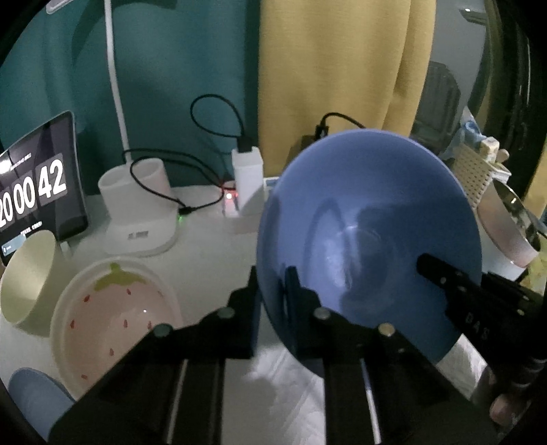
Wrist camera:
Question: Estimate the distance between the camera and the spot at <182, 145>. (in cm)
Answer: Depth: 24.1 centimeters.

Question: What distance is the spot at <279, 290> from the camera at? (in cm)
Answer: The spot at <279, 290> sits about 11.1 centimeters away.

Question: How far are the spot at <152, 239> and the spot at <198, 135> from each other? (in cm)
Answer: 14.0 centimeters or so.

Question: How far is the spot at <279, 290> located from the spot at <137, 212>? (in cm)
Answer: Approximately 19.6 centimeters.

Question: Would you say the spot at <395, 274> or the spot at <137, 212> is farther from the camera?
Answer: The spot at <137, 212>, I'd say.

